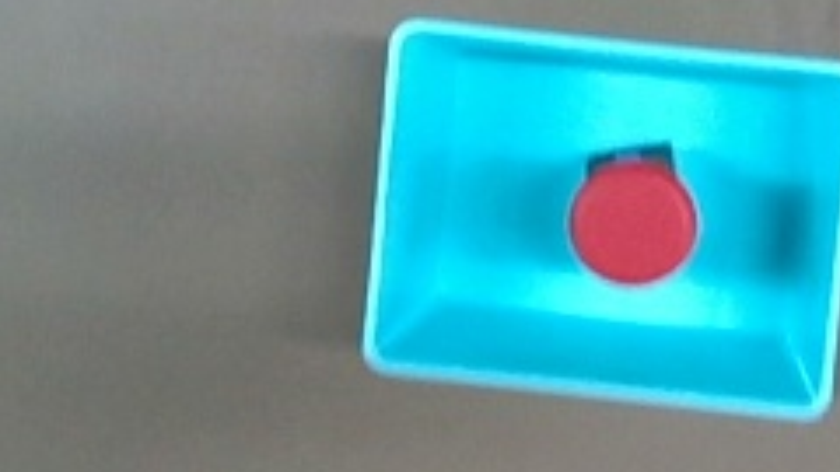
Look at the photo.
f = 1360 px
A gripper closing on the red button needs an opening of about 0.038 meters.
